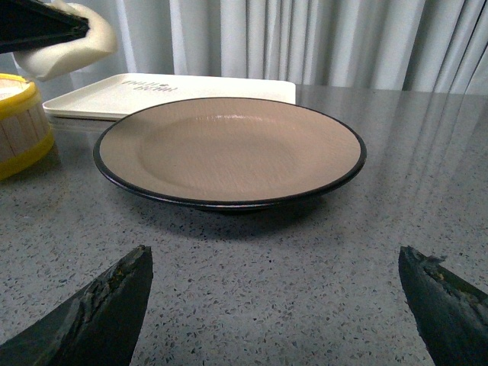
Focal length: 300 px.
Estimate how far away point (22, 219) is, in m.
0.24
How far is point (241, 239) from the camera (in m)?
0.22
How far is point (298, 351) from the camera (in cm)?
14.8
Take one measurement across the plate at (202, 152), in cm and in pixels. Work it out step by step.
Real span ≈ 20.4 cm
Opposite edges: (94, 154), (365, 154)
Span in the image = 365 - 94 = 271 px
